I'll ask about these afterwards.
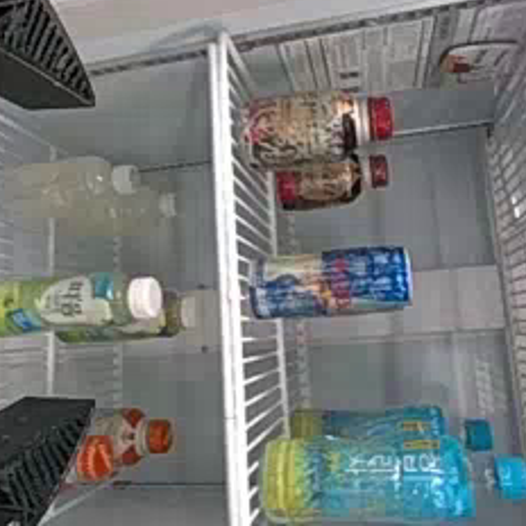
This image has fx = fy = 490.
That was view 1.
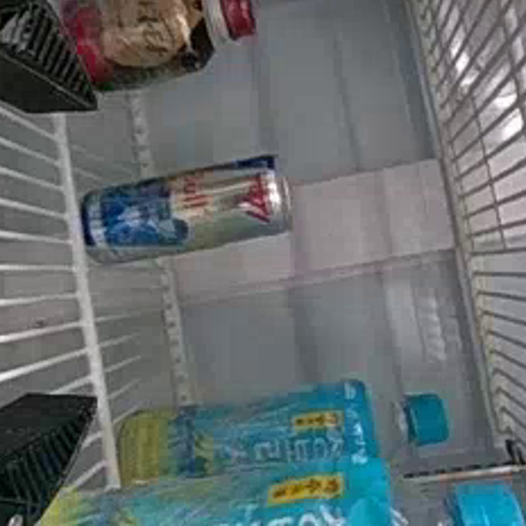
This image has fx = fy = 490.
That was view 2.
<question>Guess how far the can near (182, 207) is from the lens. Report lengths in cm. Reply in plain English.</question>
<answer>Its depth is about 30.3 centimeters.</answer>
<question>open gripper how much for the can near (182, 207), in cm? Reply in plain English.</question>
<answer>I'd put it at 4.9 centimeters.</answer>
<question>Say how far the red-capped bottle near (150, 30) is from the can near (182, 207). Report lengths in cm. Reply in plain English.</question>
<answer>Around 12.4 centimeters, point to point.</answer>
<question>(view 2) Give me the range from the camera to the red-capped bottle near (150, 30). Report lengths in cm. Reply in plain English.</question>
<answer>32.5 centimeters, roughly.</answer>
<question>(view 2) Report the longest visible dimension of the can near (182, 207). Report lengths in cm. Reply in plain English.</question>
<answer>I make the can near (182, 207) about 13.2 centimeters.</answer>
